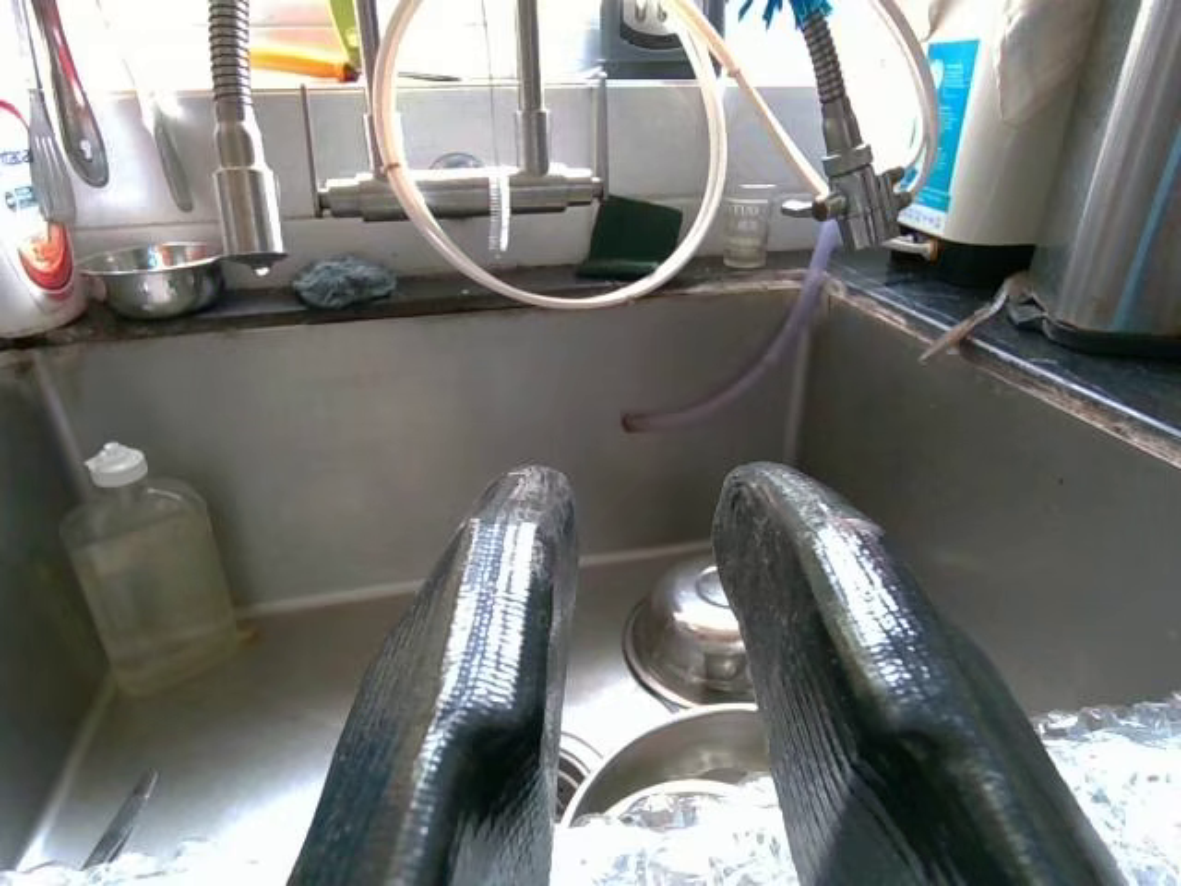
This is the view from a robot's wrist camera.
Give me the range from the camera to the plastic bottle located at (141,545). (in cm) The camera is 44.6 centimetres from the plastic bottle located at (141,545).
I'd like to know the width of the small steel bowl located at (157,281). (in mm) Somewhere near 81 millimetres.
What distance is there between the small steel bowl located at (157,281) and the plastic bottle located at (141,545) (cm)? Around 16.3 centimetres, point to point.
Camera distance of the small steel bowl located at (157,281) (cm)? I'd say 44.9 centimetres.
